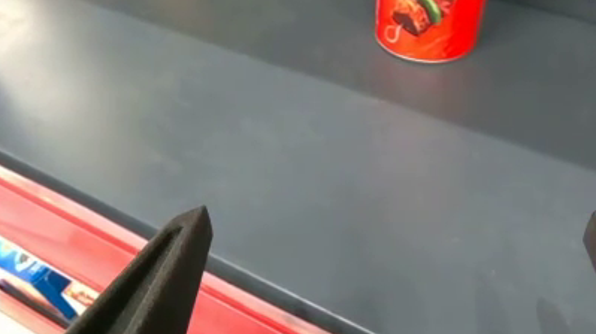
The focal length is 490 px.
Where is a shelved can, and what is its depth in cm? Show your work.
Location: (430, 2)
Edge pixels: (377, 17), (480, 17)
Span in pixels = 480 - 377 = 103 px
Physical span ~ 6.5 cm
Depth = focal length * physical span / span in pixels = 490 * 6.5 / 103 = 30.9 cm
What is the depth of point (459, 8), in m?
0.29
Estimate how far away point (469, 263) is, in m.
0.22
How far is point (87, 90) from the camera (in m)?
0.30
